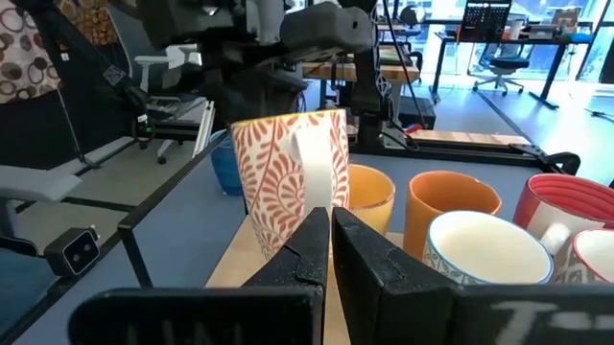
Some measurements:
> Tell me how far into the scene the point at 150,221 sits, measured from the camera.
48.5 cm from the camera.
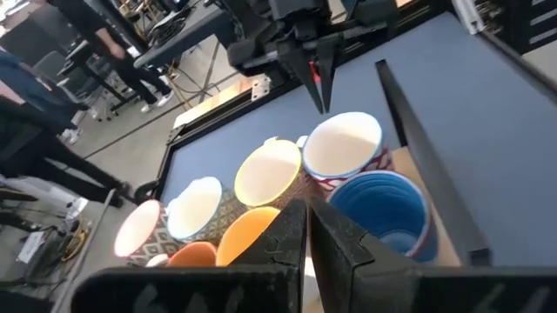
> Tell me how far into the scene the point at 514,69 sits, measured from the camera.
39.5 cm from the camera.
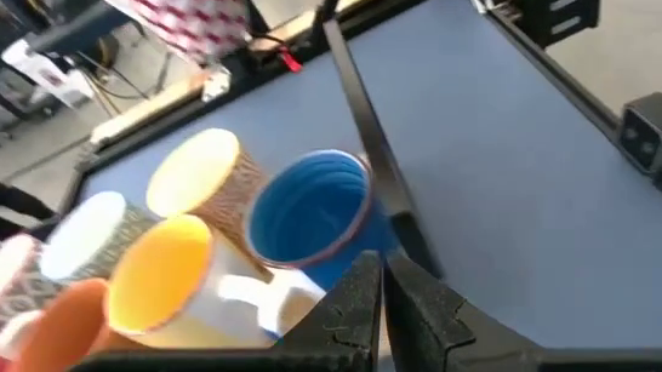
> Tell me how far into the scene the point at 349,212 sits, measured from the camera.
26.8 cm from the camera.
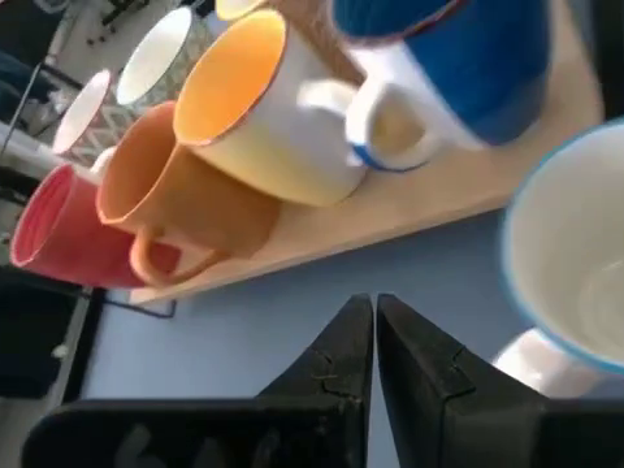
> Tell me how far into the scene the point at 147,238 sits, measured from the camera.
25.7 cm from the camera.
